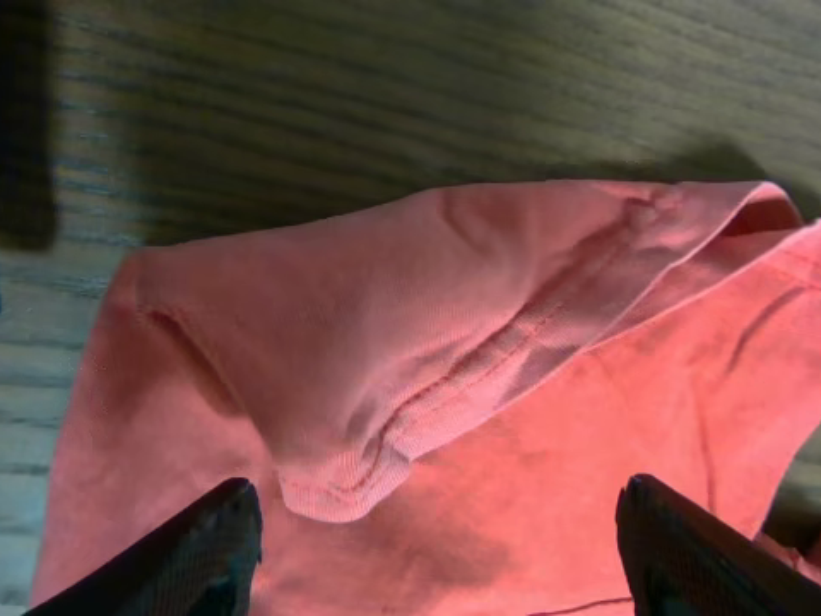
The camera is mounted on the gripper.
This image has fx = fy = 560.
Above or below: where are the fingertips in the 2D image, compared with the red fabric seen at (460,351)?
Below
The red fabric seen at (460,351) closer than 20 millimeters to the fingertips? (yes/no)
No
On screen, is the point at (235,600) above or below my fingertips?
Below
